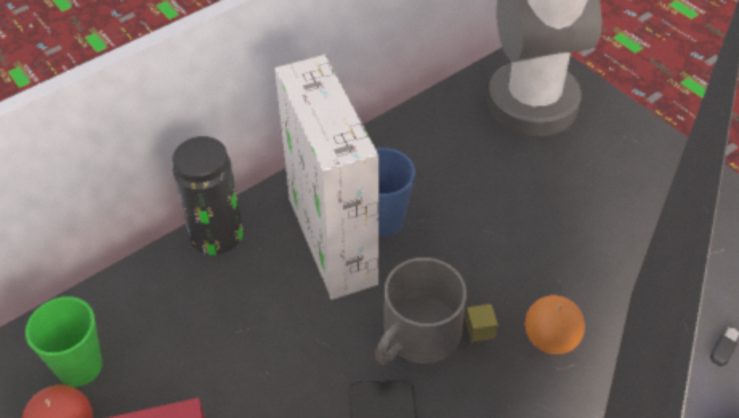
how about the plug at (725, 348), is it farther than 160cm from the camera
no
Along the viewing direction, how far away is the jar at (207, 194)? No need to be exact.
100cm
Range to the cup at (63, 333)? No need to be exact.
99cm
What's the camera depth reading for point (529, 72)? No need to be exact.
116cm
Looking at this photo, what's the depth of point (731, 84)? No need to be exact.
60cm
